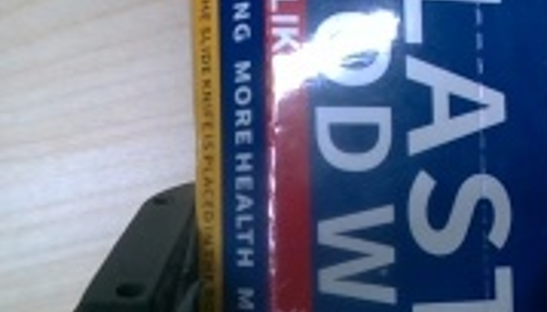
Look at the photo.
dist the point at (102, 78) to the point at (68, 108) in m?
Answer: Estimated: 0.013 m.
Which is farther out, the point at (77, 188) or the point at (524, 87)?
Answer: The point at (77, 188).
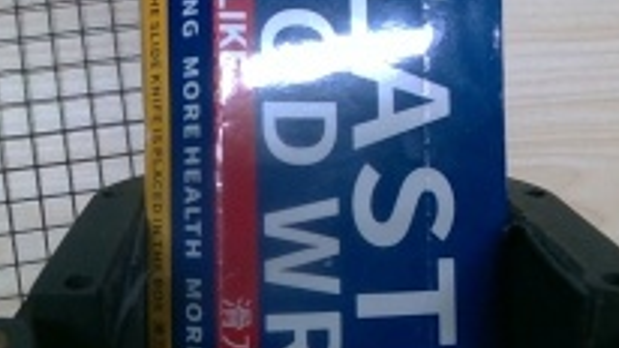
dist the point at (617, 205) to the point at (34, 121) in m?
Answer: Estimated: 0.257 m.
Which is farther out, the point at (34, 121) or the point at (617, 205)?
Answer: The point at (617, 205).
